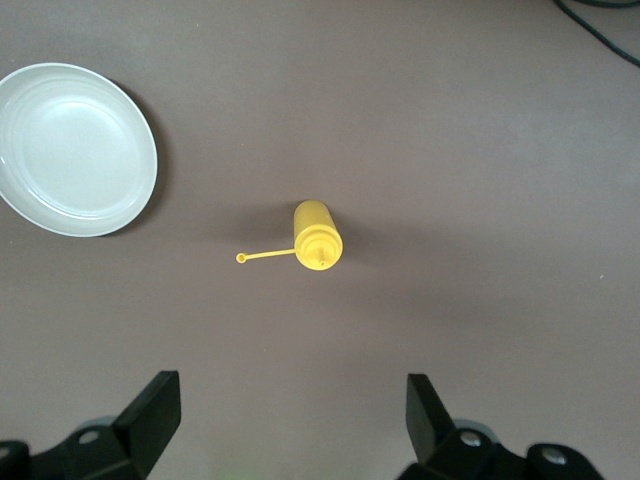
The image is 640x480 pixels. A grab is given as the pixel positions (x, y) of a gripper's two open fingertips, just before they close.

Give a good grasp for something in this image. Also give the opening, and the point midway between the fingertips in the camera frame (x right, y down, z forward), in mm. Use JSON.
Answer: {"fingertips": [[295, 261], [329, 214]], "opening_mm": 61, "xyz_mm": [-11, -4, 399]}

